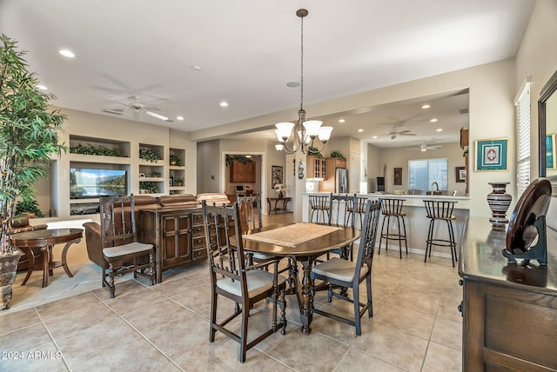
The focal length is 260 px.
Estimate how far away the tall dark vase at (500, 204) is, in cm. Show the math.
Opposite edges: (499, 182), (499, 227)
Real span ≈ 37.5 cm
Span in the image = 227 - 182 = 45 px
Distance = focal length * real span / span in the image = 260 * 37.5 / 45 = 216.7 cm
